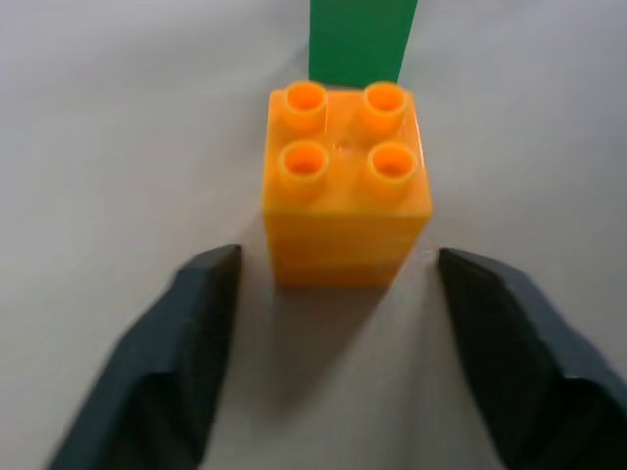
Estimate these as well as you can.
Prompt: Do you think the green cube at (x=361, y=39) or the yellow-orange cube at (x=345, y=186) is closer to the camera?
Response: The yellow-orange cube.

Prompt: Let me know how far beyond the point at (x=404, y=400) the point at (x=350, y=20) sits along the viewing direction. Give it in cm. Don't use digits.
Response: Three centimetres.

Prompt: Is the point at (x=312, y=365) out past 20 centimetres from the camera? Return a boolean.
Response: False

Prompt: What is the distance between the camera and the point at (x=456, y=293) (cm)? Don't use digits.
Response: Nine centimetres.

